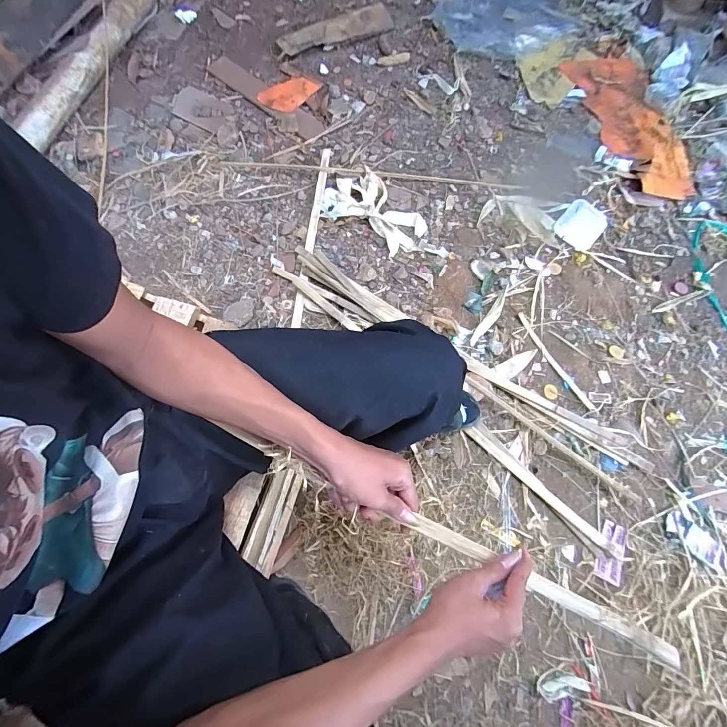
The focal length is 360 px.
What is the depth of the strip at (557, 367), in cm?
95.4
